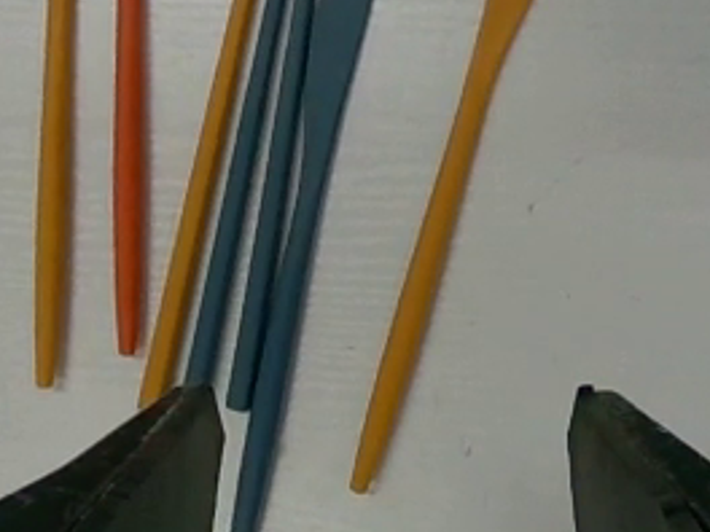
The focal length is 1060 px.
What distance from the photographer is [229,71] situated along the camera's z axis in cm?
29.5

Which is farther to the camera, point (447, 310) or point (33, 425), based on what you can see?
point (33, 425)

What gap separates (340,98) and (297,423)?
92 millimetres

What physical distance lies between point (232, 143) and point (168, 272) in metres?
0.042

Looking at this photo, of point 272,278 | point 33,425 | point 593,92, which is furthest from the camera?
point 33,425

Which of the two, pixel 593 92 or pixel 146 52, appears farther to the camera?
pixel 146 52

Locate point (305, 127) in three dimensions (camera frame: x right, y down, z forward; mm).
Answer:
(-13, -38, 293)

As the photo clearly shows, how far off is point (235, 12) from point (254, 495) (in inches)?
5.36

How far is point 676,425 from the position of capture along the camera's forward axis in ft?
0.910

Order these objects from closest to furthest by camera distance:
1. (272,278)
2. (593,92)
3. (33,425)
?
(593,92)
(272,278)
(33,425)

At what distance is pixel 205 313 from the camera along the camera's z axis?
0.986 ft

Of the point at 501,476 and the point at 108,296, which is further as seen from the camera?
the point at 108,296

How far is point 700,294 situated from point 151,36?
0.548ft

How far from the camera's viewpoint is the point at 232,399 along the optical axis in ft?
0.992

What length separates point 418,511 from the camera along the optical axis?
296 mm

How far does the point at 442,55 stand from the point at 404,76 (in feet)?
0.038

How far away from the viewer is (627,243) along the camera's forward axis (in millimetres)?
276

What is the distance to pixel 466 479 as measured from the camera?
0.957 ft

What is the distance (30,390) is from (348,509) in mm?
102

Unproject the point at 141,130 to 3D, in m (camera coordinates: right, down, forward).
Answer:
(-0.061, -0.039, 0.305)

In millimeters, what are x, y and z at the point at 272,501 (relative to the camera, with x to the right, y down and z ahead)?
(-23, 68, 306)

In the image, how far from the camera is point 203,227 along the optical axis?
303 millimetres

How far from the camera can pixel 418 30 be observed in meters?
0.285
